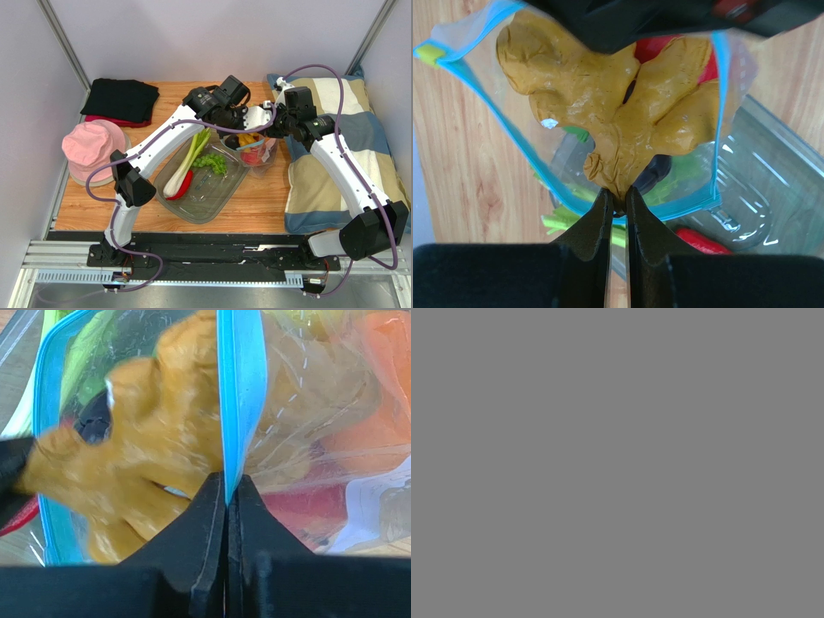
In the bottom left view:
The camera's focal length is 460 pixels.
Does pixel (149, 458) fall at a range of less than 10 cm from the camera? no
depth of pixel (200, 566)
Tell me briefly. That's 7.8 cm.
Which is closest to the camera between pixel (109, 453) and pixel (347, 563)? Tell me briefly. Pixel (347, 563) is closer.
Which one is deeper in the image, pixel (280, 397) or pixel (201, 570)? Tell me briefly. That would be pixel (280, 397).
